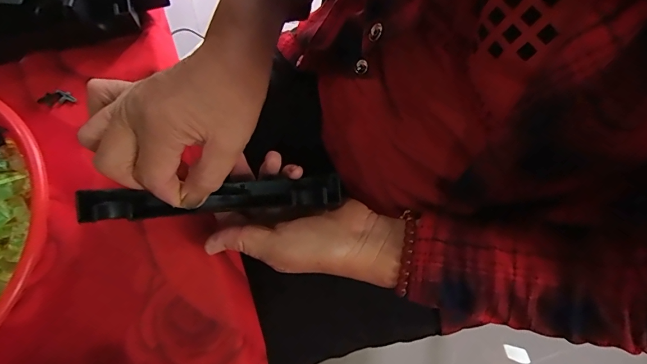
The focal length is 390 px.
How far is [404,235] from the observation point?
11.45 inches

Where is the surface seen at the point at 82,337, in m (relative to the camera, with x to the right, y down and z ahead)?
(-0.181, 0.117, 0.290)

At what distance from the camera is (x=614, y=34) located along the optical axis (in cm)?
15.7

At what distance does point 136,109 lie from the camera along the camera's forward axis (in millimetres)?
235

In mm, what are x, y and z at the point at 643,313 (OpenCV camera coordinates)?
(195, 80, 235)

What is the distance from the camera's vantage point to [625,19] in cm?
15.3

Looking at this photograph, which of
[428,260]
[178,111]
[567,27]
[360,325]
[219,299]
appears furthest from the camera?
[360,325]

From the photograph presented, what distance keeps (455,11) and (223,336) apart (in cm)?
27.9

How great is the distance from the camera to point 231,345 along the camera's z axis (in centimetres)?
29.3

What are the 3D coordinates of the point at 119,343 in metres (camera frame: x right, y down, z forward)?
(-0.154, 0.122, 0.292)

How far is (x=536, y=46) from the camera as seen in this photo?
0.613 ft

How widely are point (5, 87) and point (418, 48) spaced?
37.0 centimetres

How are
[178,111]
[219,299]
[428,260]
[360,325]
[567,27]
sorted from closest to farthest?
[567,27], [178,111], [428,260], [219,299], [360,325]

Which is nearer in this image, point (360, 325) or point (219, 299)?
point (219, 299)

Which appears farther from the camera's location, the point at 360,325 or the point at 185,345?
the point at 360,325

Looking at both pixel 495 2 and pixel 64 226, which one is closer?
pixel 495 2

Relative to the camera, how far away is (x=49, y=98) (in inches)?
13.86

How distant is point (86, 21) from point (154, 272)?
0.763 feet

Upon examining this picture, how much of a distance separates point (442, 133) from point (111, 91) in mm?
238

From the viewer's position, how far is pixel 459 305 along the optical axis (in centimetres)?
28.3

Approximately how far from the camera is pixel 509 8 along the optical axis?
19.0 cm

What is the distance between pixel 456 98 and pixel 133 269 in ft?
0.919

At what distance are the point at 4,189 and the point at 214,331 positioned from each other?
0.198 meters
